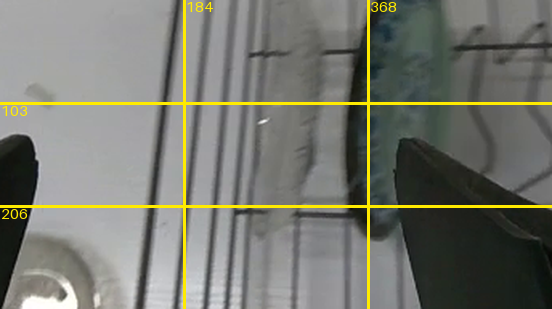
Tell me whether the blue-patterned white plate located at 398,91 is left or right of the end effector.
Right
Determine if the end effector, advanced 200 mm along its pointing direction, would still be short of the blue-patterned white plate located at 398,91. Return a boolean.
False
